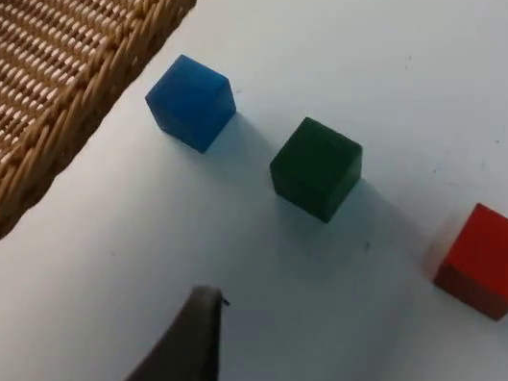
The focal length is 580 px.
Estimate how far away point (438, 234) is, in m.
0.427
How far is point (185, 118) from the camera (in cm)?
44.1
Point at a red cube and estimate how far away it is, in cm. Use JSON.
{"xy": [493, 260], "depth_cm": 36.3}
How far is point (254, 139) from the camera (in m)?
0.482
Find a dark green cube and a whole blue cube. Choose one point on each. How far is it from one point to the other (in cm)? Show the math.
Dark green cube: pixel (316, 168), depth ≈ 40.3 cm
Whole blue cube: pixel (191, 102), depth ≈ 44.3 cm
Offset in the image plane ≈ 10.3 cm
Depth offset = 44.3 - 40.3 = 4.0 cm
Total distance = sqrt(offset in the image plane^2 + depth offset^2) = sqrt(10.3^2 + 4.0^2) = 11.0 cm
